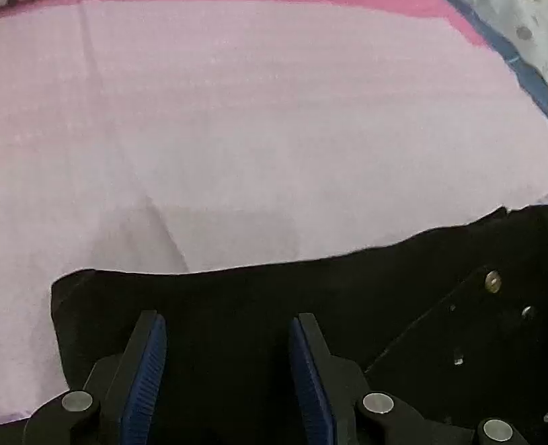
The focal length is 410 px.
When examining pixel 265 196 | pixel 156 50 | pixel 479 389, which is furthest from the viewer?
pixel 156 50

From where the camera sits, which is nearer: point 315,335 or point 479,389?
point 315,335

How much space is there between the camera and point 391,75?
322mm

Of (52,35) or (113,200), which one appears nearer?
(113,200)

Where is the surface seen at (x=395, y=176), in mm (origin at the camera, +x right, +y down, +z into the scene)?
(78, -29, 256)

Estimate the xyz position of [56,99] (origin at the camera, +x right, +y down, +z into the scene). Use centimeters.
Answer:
(-11.4, -6.6, 19.2)

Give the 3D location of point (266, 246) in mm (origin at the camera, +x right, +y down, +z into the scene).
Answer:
(-3, 11, 194)

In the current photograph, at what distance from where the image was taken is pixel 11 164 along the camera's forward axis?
0.165 meters

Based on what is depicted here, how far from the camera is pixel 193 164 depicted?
0.664ft

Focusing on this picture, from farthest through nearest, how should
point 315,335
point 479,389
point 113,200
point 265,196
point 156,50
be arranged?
point 156,50
point 265,196
point 113,200
point 479,389
point 315,335

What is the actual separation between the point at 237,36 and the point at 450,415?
262 mm

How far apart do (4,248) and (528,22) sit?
849 mm

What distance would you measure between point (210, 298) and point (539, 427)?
15.4cm

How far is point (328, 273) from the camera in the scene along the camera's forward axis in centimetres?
14.8

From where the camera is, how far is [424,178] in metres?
0.266

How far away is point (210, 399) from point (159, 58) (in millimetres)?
201

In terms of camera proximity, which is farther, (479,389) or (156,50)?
(156,50)

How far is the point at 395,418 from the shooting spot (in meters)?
0.074

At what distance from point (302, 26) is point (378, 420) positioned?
1.013 ft

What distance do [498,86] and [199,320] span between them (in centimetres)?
45.8

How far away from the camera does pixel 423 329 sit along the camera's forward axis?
0.151 m

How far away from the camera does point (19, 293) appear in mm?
141

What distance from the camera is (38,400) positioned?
125 millimetres
